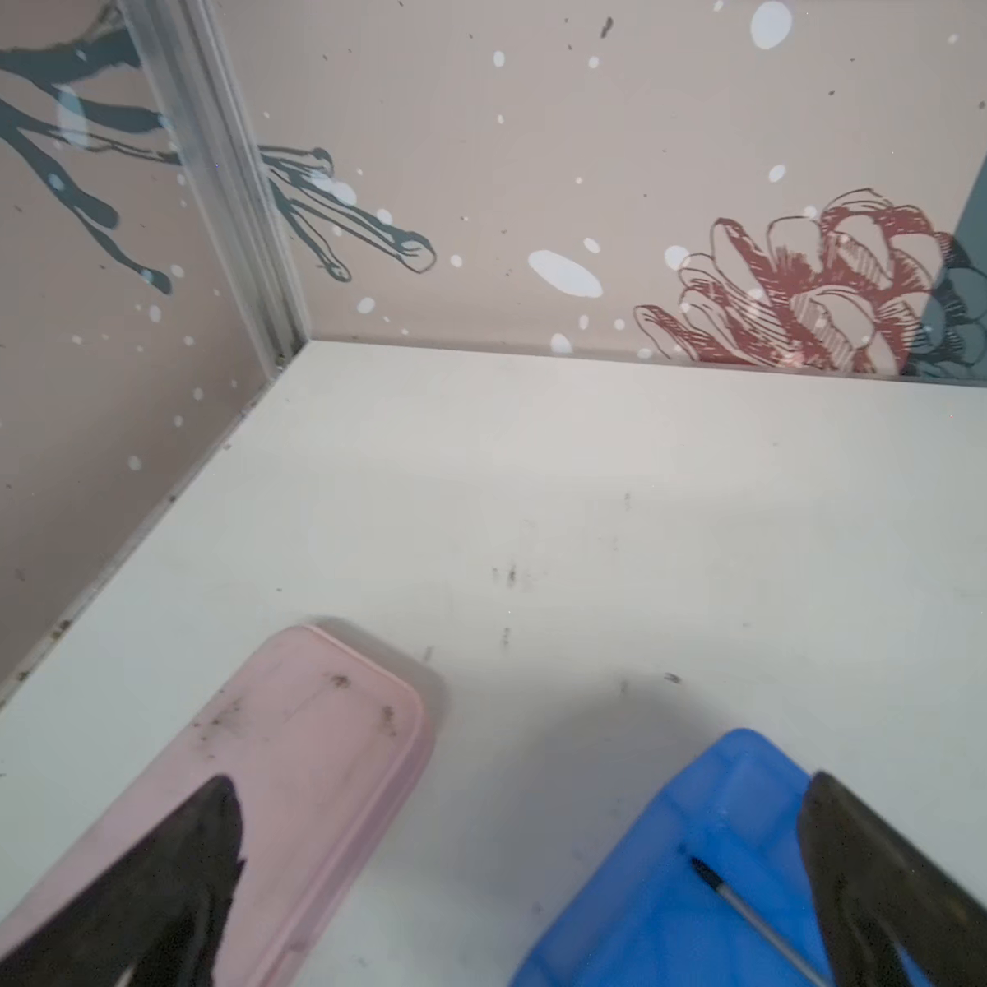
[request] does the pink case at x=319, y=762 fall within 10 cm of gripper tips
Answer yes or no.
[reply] no
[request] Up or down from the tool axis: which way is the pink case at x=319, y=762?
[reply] down
